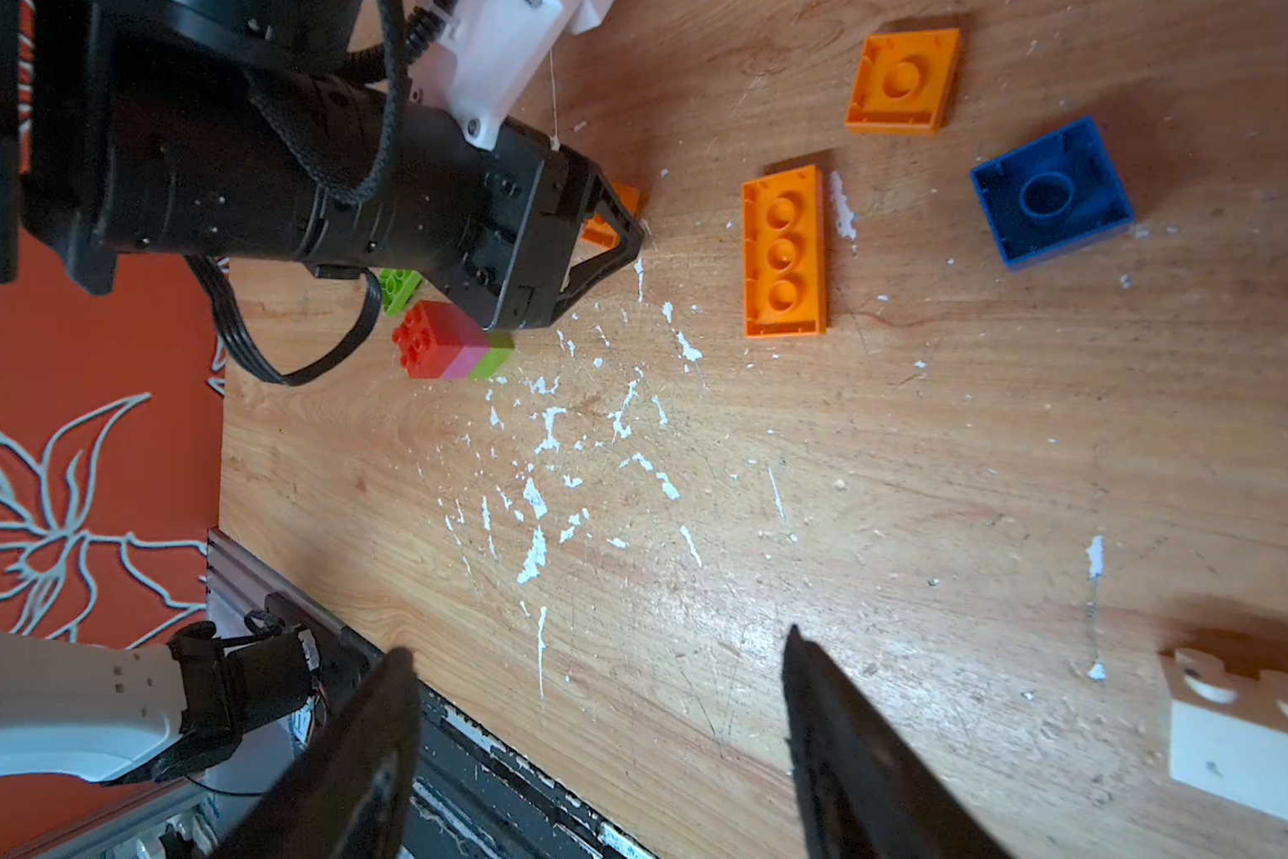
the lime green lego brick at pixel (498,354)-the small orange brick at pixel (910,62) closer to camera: the small orange brick
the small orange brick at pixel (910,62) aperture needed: 3cm
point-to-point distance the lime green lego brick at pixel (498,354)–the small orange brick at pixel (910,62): 25cm
